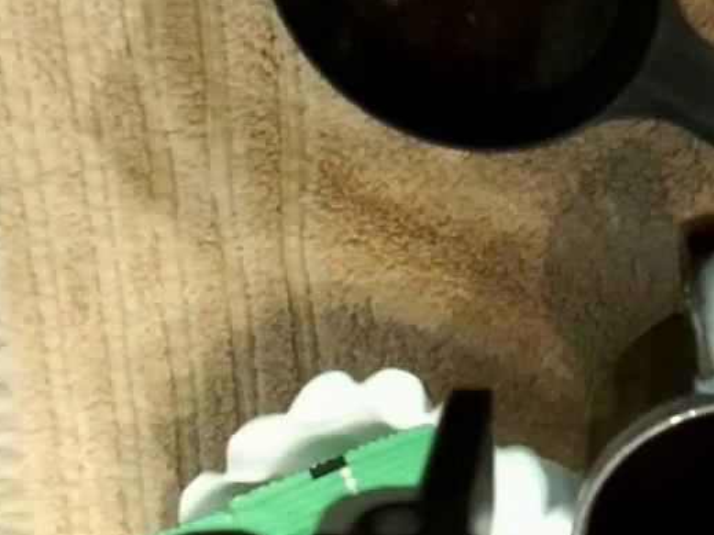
depth of the surface at (157,256) (mm) = 308
measured depth of the surface at (334,206) (mm) = 285
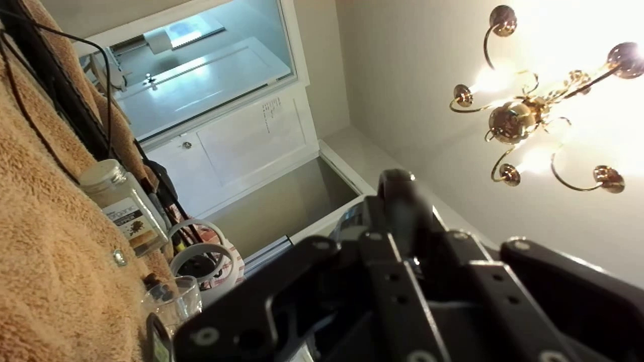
depth of the surface at (184,110) (mm) = 3620
measured depth of the surface at (299,196) (mm) = 4448
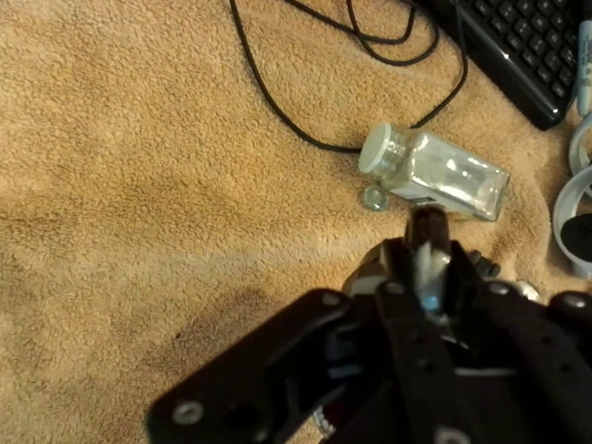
depth of the surface at (536,215) (mm) = 348
measured depth of the surface at (155,251) (mm) = 286
